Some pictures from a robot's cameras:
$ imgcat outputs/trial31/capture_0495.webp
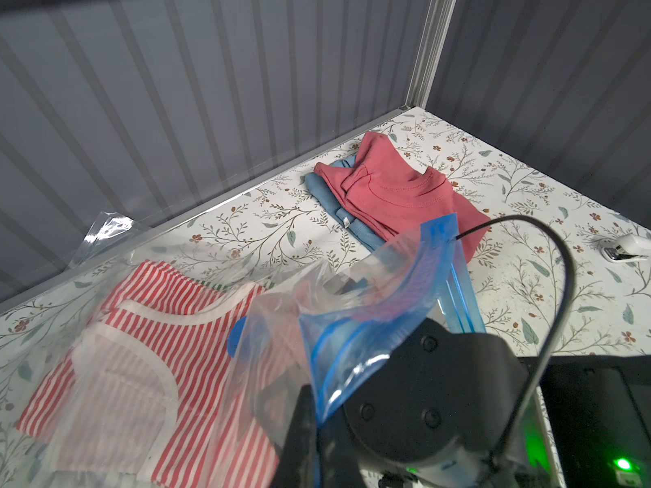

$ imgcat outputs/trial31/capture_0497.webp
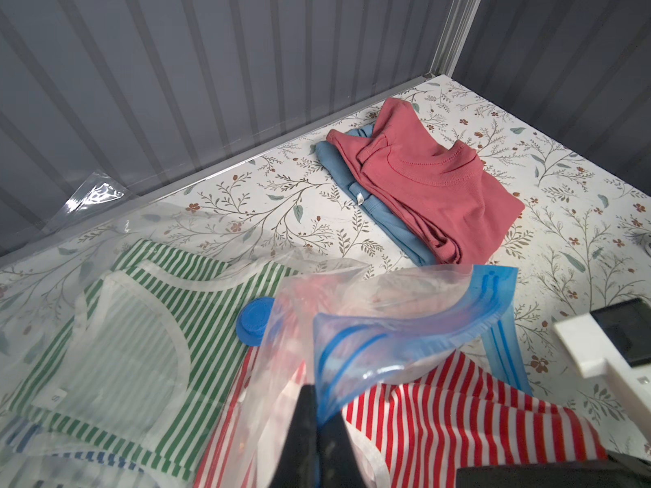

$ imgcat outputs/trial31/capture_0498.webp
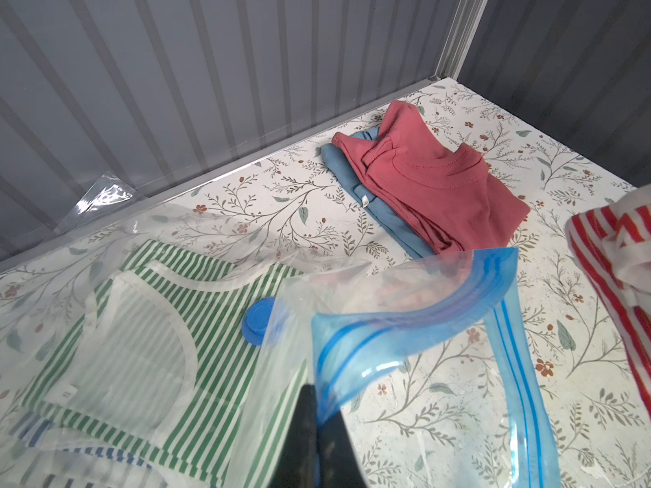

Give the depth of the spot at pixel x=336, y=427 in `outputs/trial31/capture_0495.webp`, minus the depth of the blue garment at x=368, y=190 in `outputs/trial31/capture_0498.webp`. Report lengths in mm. -323
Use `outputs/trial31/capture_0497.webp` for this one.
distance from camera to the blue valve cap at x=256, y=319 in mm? 278
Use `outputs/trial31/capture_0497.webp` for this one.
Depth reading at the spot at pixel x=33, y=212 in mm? 345
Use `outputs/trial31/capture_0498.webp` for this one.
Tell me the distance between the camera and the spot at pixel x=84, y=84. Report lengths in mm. 298
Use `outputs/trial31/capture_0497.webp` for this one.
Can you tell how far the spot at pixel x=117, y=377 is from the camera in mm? 247
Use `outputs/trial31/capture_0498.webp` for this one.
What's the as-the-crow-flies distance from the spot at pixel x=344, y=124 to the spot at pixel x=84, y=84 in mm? 382
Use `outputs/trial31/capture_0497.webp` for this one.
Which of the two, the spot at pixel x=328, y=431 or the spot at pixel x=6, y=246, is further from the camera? spot at pixel x=6, y=246
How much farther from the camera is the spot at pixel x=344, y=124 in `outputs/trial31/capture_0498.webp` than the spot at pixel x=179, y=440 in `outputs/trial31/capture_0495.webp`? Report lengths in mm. 267
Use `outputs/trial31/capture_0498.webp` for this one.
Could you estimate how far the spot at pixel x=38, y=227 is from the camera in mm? 361
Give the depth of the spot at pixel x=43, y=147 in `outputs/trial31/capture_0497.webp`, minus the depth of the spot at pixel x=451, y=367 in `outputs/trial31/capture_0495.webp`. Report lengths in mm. 211
